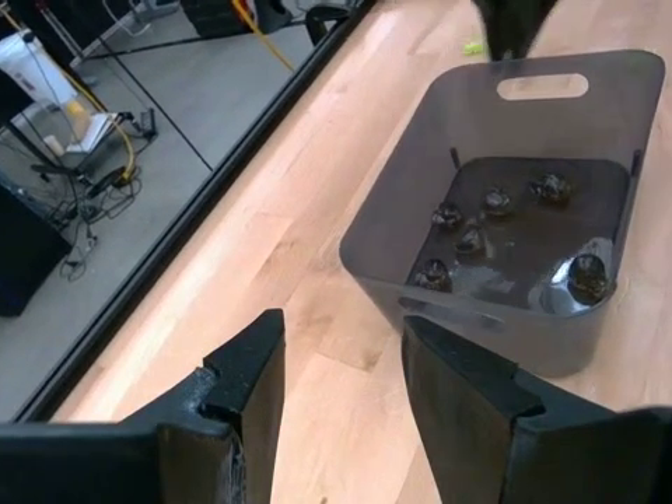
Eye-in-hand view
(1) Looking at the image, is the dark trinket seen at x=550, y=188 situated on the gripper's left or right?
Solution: right
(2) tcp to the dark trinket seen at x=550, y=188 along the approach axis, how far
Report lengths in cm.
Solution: around 21.6 centimeters
